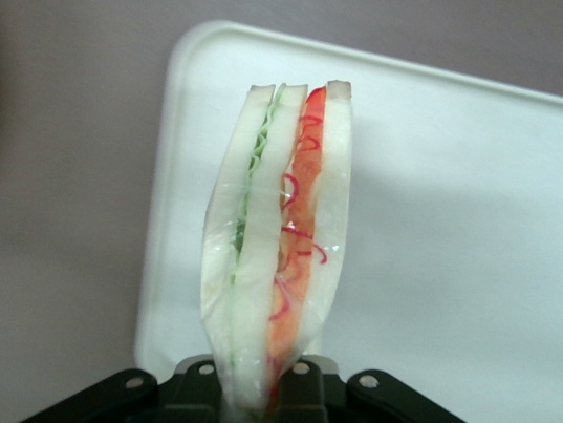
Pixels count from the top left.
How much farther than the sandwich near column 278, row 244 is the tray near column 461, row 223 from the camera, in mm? approx. 132 mm
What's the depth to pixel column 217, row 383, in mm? approx. 113 mm
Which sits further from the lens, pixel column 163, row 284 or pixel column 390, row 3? pixel column 163, row 284
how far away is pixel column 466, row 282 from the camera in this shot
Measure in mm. approx. 279 mm
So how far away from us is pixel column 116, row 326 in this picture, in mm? approx. 314 mm
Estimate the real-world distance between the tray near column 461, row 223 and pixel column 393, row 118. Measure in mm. approx. 85 mm
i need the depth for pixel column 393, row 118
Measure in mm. approx. 254 mm
